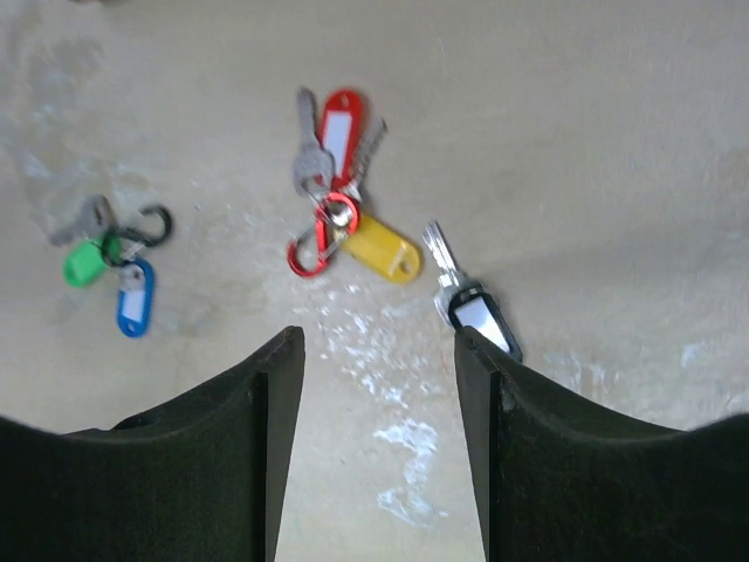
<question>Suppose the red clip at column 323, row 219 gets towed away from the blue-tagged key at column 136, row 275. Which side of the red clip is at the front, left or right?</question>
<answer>right</answer>
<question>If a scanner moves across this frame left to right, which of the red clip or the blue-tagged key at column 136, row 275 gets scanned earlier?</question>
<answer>the blue-tagged key</answer>
